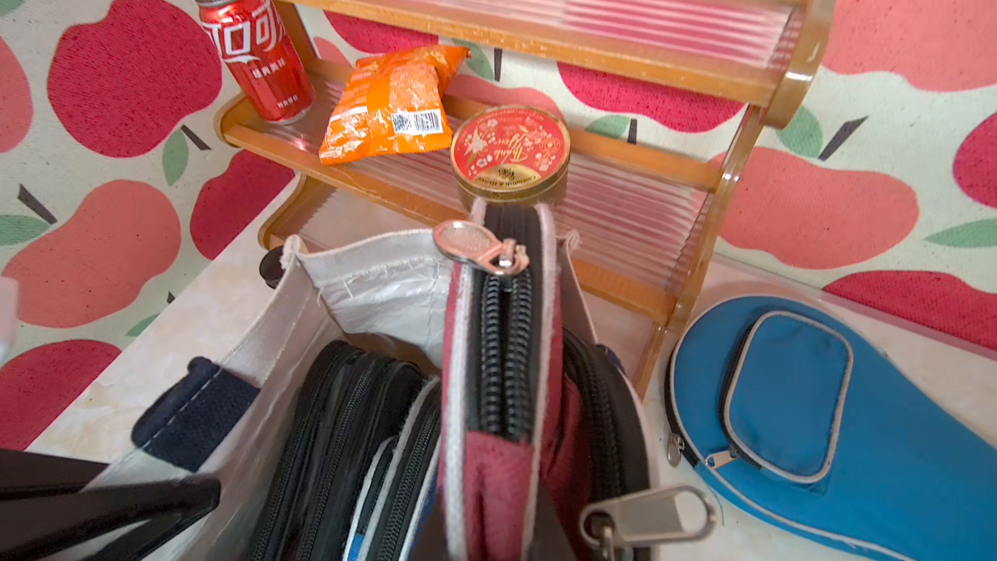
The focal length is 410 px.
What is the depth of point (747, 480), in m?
0.331
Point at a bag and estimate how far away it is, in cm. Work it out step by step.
Position in the image: (810, 433)
Edge pixels: (833, 547), (917, 387)
Size in the image = √((917 − 833)² + (547 − 387)²) = 181 px
True size ≈ 15.2 cm
Depth = focal length × true size / size in the image = 410 × 15.2 / 181 = 34.4 cm
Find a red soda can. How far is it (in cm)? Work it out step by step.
Position in the image: (241, 22)
Edge pixels: (228, 67), (286, 31)
Size in the image = √((286 − 228)² + (67 − 31)²) = 68 px
True size ≈ 6.4 cm
Depth = focal length × true size / size in the image = 410 × 6.4 / 68 = 38.6 cm
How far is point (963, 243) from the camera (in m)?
0.362
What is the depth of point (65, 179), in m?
0.454
